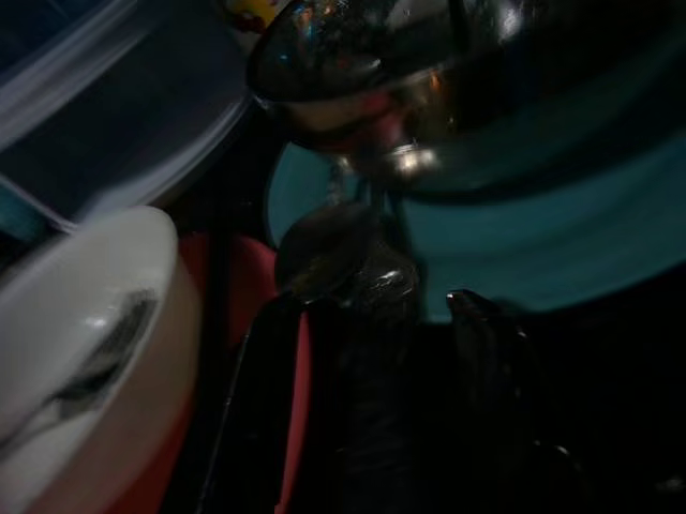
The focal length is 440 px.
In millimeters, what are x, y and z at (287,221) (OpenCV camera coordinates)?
(-27, -15, 191)

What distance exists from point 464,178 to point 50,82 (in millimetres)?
243

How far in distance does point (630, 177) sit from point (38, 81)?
294mm

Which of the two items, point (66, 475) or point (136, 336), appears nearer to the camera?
point (66, 475)

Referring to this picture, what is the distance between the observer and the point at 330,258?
0.139 metres

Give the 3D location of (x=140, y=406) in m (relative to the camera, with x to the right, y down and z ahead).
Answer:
(-0.062, 0.045, 0.129)

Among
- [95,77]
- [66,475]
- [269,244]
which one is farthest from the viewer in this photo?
[95,77]

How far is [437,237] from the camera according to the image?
15.1 cm

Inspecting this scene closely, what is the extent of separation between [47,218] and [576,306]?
0.352 m

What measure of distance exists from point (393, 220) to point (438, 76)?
0.064 m

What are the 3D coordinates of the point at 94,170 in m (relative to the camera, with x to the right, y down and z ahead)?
(-0.175, -0.059, 0.297)

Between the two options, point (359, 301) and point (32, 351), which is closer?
point (359, 301)

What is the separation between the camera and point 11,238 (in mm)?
351

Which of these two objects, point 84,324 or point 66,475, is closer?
point 66,475

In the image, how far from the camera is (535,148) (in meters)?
0.135

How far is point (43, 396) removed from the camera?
0.198 metres

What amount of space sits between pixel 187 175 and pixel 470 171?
0.217 meters

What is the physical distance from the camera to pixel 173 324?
146mm

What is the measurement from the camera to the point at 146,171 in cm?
30.3

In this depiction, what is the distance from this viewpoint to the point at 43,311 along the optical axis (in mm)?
199

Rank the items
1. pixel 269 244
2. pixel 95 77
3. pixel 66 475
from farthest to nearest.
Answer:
pixel 95 77 > pixel 269 244 > pixel 66 475

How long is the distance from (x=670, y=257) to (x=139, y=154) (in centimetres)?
30.7

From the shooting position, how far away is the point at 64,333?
0.207 meters
